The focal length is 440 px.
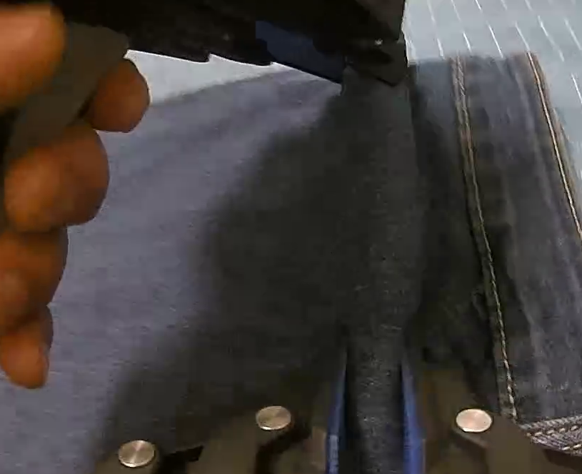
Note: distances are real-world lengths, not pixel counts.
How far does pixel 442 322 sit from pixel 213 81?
29.3cm

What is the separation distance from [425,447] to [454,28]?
0.272 m

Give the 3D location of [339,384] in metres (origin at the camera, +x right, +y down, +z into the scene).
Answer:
(0.010, 0.033, 0.095)

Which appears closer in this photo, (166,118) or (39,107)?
(39,107)

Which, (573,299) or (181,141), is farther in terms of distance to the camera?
(181,141)

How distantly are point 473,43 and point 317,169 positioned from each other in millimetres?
154

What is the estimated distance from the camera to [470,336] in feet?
0.402

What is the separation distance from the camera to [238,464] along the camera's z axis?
0.068 m

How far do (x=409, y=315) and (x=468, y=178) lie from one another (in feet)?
0.206

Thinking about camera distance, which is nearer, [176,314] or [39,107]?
[39,107]

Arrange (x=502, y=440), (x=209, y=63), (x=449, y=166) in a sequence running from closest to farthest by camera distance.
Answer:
(x=502, y=440) → (x=449, y=166) → (x=209, y=63)

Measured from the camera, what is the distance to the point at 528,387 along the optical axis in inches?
4.19

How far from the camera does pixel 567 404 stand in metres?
0.098

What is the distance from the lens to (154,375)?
0.166 meters

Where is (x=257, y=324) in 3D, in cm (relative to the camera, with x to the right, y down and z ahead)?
(-1.3, 3.1, 15.7)

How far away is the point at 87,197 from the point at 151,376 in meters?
0.093

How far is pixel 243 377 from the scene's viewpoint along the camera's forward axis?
149 millimetres

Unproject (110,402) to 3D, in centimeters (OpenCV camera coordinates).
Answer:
(-8.0, 6.9, 16.9)

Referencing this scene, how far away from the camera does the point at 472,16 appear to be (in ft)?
0.849

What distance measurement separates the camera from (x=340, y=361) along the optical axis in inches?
4.05

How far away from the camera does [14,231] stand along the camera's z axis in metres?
0.092

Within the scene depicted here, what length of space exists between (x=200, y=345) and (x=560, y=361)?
126mm

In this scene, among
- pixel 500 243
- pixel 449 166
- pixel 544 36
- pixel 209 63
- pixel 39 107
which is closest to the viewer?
pixel 39 107
